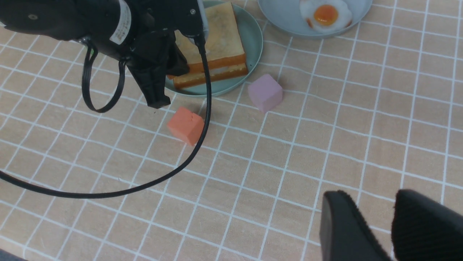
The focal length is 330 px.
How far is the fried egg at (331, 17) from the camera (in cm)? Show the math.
Physical size ≈ 7.7 cm
Edges: (302, 17), (352, 17)
Size in pixels = 352 − 302 = 50 px
Distance = focal length × physical size / size in pixels = 330 × 7.7 / 50 = 50.8 cm
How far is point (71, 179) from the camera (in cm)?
46.1
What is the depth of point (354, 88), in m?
0.477
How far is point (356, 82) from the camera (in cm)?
48.1
